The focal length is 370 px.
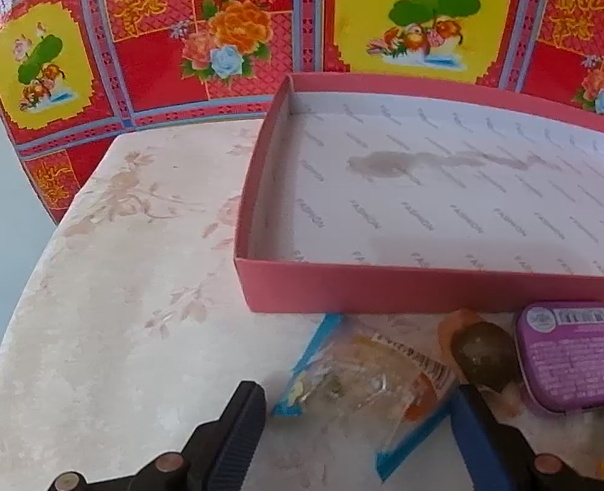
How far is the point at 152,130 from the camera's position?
0.870 ft

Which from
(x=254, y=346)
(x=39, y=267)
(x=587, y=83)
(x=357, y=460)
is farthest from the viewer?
(x=587, y=83)

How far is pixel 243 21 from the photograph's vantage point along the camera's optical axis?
0.700 ft

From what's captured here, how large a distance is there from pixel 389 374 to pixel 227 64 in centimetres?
22.7

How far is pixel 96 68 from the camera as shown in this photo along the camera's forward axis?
0.231 meters

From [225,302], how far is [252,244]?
0.027 meters

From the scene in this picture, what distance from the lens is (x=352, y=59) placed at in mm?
232

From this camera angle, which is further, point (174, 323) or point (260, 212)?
point (260, 212)

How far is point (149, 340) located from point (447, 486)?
0.416 ft

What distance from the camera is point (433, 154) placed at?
0.219 meters

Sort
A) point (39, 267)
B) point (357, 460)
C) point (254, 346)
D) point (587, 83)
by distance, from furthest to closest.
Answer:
point (587, 83) > point (39, 267) > point (254, 346) > point (357, 460)

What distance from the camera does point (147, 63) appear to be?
233mm

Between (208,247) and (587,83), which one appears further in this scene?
(587,83)

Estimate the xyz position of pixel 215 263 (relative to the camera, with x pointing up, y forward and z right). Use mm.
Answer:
(-8, 169, -40)

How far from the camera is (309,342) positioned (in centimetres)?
13.9

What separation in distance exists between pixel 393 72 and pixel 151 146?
0.177 meters

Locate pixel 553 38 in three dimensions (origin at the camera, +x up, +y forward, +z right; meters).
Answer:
(0.158, 0.190, 0.169)

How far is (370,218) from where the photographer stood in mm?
181

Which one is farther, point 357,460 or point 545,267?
point 545,267

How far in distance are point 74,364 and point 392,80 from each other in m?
0.252

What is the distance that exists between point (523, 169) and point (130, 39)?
0.287 metres

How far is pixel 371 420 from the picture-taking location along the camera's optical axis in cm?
11.4

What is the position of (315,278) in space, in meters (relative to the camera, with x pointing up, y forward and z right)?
(-0.011, 0.129, 0.005)
